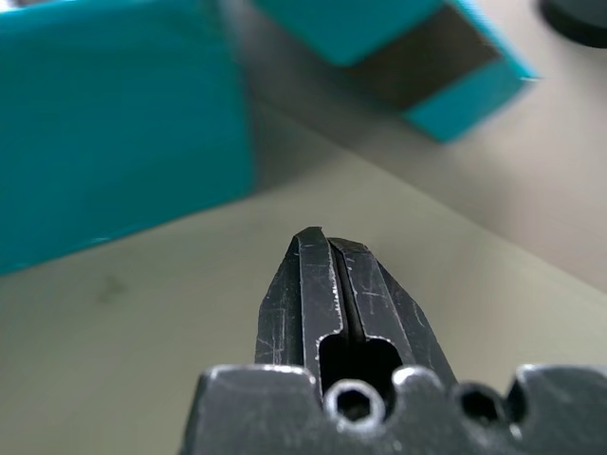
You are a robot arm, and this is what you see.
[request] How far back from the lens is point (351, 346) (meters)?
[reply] The camera is 0.061 m from point (351, 346).
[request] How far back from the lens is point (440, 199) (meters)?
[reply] The camera is 0.122 m from point (440, 199).
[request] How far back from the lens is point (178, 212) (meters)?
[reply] The camera is 0.108 m from point (178, 212).
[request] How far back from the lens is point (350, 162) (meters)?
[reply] The camera is 0.126 m from point (350, 162).
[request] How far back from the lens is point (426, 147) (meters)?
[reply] The camera is 0.130 m from point (426, 147).
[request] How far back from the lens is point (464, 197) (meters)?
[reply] The camera is 0.123 m from point (464, 197).
